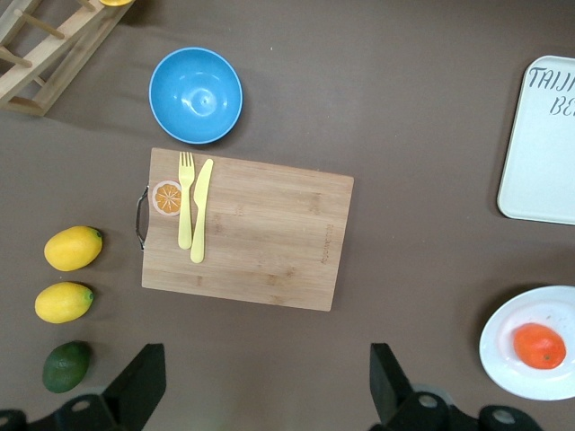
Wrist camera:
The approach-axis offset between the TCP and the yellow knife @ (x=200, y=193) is 0.41 meters.
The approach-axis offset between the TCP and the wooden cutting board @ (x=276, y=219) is 0.42 meters.
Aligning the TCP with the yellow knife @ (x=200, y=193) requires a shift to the left.
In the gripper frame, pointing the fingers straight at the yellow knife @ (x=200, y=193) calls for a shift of 0.14 meters left and 0.07 meters up.
